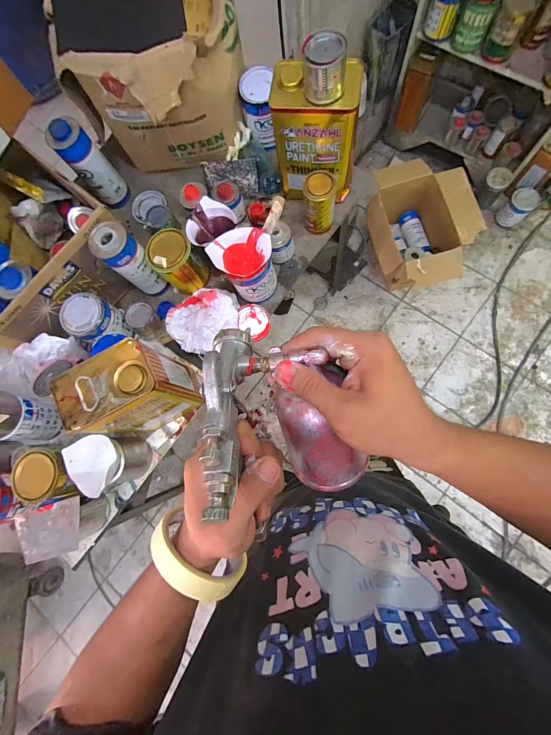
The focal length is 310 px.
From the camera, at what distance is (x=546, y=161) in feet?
4.213

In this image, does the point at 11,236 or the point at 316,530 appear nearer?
the point at 316,530

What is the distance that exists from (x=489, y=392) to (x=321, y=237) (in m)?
1.065

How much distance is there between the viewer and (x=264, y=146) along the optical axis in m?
0.818

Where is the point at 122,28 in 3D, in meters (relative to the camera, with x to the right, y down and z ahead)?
(-0.369, -0.818, 0.742)

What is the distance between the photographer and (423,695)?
178 mm

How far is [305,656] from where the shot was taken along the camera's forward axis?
217mm

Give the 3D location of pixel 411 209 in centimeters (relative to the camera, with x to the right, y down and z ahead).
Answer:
(64.3, -74.5, 145.1)

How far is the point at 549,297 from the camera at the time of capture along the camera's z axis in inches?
54.41

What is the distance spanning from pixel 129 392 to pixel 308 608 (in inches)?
15.71

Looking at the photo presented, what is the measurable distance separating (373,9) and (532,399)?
1706mm

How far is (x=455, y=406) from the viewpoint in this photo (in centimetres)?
133.9

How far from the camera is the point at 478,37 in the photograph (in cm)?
106.1

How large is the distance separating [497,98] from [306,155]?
1329 mm

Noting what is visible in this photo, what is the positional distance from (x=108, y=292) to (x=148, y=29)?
66.3 centimetres

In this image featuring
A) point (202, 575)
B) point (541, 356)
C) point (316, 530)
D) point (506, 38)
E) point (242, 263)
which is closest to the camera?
point (202, 575)

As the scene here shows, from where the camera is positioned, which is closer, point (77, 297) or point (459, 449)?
point (459, 449)

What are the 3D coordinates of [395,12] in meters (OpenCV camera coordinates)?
(0.473, -1.396, 1.212)

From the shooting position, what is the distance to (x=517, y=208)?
137.5 cm

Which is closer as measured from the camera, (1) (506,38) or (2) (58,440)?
(2) (58,440)

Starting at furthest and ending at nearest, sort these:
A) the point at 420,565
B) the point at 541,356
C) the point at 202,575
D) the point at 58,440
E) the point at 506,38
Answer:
1. the point at 541,356
2. the point at 506,38
3. the point at 58,440
4. the point at 420,565
5. the point at 202,575

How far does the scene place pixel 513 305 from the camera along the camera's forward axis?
4.589 feet

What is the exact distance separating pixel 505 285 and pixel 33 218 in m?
1.772
